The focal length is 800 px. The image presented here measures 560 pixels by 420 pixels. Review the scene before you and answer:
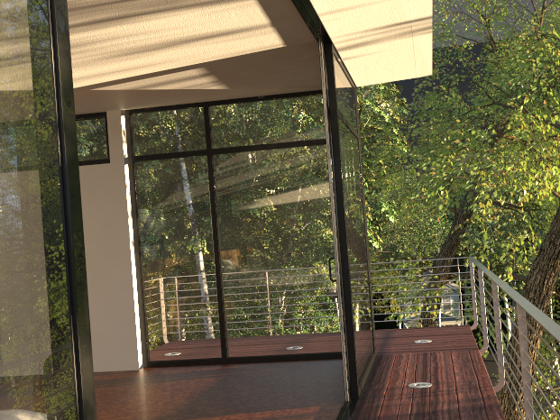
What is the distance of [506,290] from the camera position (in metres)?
4.47

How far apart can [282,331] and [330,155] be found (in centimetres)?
250

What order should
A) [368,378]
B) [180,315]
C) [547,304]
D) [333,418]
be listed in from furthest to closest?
[547,304], [180,315], [368,378], [333,418]

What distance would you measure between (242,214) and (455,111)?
5.38 m

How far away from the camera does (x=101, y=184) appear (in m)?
7.66

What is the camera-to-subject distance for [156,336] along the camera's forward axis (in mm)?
7643

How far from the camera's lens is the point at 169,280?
25.0 feet

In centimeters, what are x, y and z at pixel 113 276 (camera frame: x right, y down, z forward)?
(-159, 63, 762)

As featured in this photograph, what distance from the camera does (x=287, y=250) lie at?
742 cm

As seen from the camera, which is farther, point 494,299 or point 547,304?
point 547,304

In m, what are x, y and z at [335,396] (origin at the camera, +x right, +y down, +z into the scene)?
(0.40, 1.33, 5.66)

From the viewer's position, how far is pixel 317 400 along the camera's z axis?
18.2 ft

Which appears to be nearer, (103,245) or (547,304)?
(103,245)

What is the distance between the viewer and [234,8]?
4.42 m

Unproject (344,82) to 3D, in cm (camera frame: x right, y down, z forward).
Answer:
(52, -101, 634)

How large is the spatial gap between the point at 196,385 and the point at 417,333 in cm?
298

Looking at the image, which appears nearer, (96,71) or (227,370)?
(96,71)

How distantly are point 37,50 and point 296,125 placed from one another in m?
6.21

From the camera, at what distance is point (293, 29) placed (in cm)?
509

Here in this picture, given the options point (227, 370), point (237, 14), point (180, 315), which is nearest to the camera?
point (237, 14)

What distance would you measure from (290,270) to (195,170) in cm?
132

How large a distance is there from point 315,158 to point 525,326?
12.2 feet

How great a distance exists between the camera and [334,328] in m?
7.33
